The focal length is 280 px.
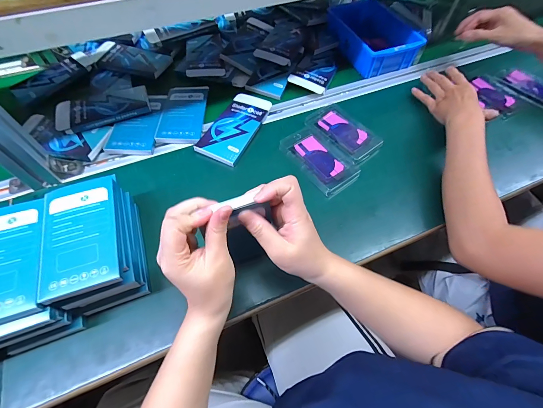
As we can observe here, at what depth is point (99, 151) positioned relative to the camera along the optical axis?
0.46 metres

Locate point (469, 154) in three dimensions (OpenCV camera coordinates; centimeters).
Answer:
(28.7, -7.2, 39.6)

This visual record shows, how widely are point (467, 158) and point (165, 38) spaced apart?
25.02 inches

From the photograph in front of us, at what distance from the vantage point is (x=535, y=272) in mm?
302

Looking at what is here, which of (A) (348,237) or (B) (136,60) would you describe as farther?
(B) (136,60)

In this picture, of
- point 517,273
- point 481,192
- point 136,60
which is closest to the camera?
point 517,273

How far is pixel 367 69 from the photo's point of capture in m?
0.57

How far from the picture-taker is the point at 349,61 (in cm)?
61.4

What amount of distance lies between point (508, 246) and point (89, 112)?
65.4 cm

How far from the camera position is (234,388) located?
0.63 metres

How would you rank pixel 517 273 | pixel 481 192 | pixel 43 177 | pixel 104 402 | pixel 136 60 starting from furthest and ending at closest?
pixel 136 60, pixel 104 402, pixel 43 177, pixel 481 192, pixel 517 273

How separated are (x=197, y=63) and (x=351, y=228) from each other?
450 mm

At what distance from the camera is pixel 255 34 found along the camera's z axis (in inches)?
23.97

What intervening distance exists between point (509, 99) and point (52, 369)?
0.85 m

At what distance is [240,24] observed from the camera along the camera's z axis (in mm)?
635

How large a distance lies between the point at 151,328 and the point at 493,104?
2.384ft

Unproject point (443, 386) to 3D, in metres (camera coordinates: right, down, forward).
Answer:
(0.135, 0.142, 0.223)

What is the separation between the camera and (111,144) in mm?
465

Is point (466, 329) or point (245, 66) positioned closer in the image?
point (466, 329)

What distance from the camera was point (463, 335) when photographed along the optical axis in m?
0.32

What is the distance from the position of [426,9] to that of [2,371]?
105.2 cm

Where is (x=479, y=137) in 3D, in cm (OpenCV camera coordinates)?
(30.5, -9.9, 40.0)

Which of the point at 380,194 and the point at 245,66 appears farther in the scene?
the point at 245,66
